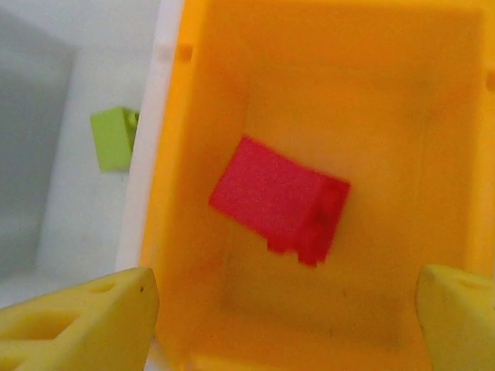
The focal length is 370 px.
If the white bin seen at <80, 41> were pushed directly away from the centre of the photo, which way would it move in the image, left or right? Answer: left
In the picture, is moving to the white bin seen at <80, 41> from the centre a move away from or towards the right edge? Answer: away from
